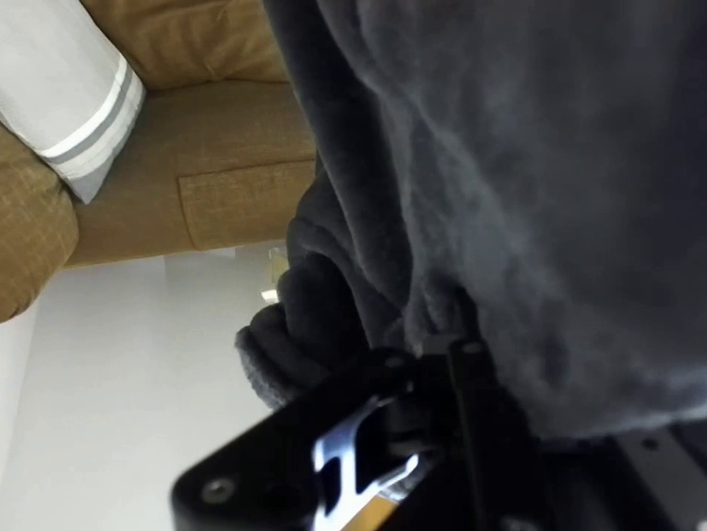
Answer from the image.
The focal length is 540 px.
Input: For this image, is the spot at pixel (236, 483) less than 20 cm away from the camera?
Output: Yes
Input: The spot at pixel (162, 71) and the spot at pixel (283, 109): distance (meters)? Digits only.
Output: 0.272
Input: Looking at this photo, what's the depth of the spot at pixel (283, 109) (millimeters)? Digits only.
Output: 1215
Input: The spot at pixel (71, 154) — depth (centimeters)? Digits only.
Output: 110.2
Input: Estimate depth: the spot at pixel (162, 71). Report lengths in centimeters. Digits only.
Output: 120.8
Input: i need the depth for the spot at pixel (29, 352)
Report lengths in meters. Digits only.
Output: 1.535
